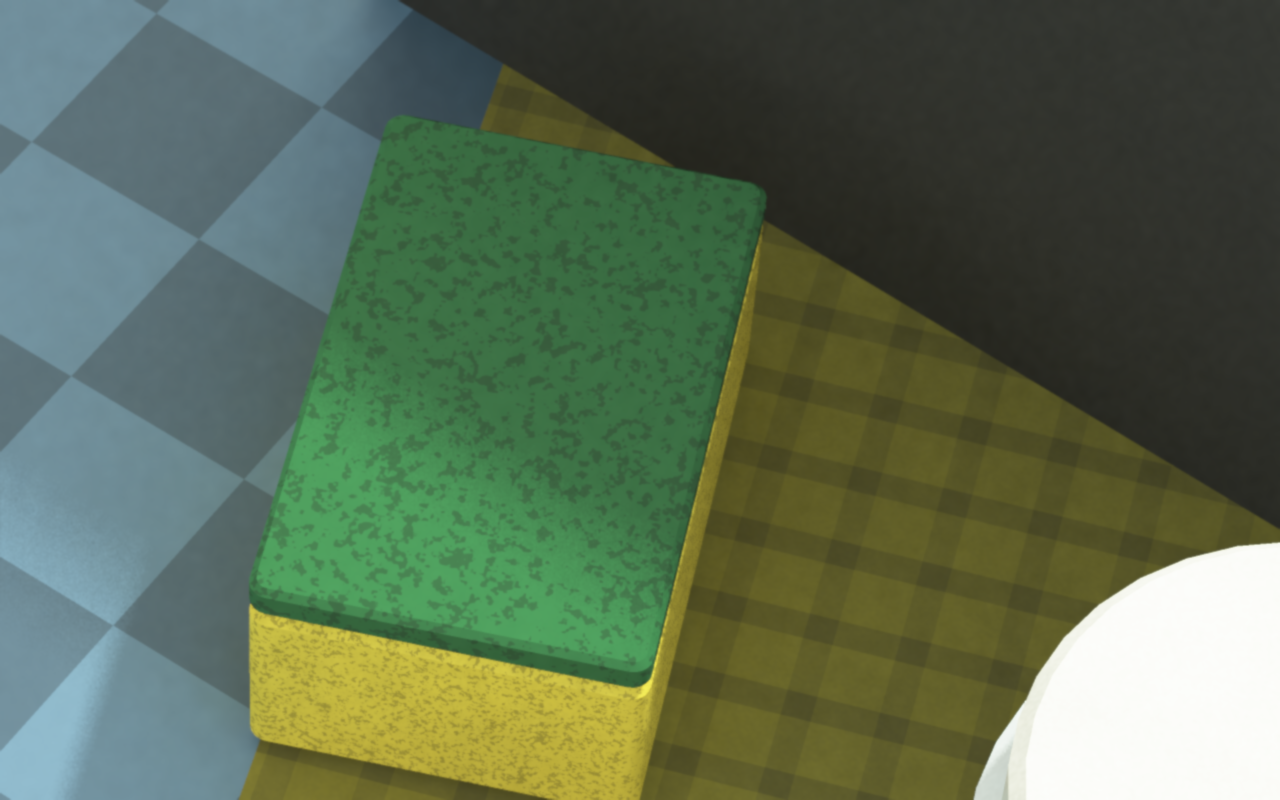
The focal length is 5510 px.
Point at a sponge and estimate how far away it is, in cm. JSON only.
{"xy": [505, 463], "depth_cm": 78.0}
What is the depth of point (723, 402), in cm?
80.5
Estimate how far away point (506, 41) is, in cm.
86.9
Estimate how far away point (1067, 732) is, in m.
0.683
